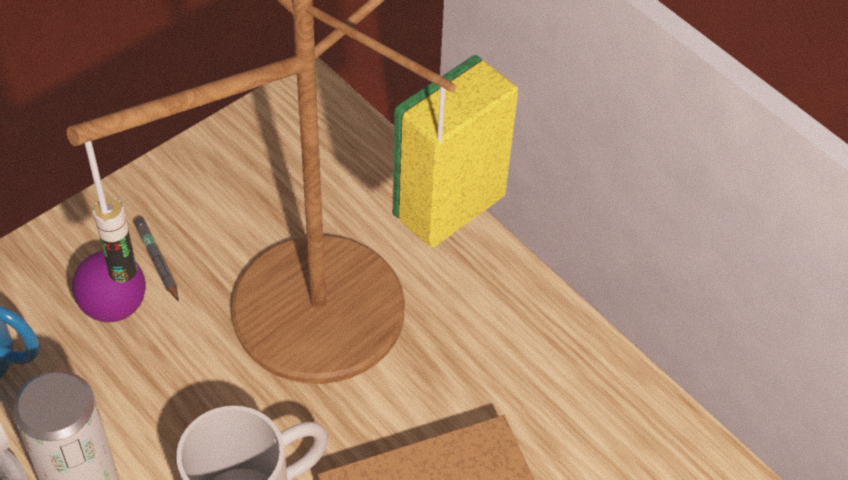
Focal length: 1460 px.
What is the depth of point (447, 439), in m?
1.054
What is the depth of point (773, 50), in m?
2.431
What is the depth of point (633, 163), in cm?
133.8
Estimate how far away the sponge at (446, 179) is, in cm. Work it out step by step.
Actual size ≈ 12.1 cm
Endpoints: (438, 243), (461, 63)
Apparent size = √((461 - 438)² + (243 - 63)²) = 181 px
Distance from the camera = focal length · actual size / apparent size = 1460 · 12.1 / 181 = 97.6 cm
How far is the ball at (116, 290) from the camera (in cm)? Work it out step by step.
Actual size ≈ 5.5 cm
Endpoints: (73, 277), (142, 299)
Apparent size = √((142 - 73)² + (299 - 277)²) = 72 px
Distance from the camera = focal length · actual size / apparent size = 1460 · 5.5 / 72 = 111.5 cm
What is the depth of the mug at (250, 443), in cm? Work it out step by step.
Actual size ≈ 10.7 cm
Endpoints: (179, 443), (326, 443)
Apparent size = 326 - 179 = 147 px
Distance from the camera = focal length · actual size / apparent size = 1460 · 10.7 / 147 = 106.3 cm
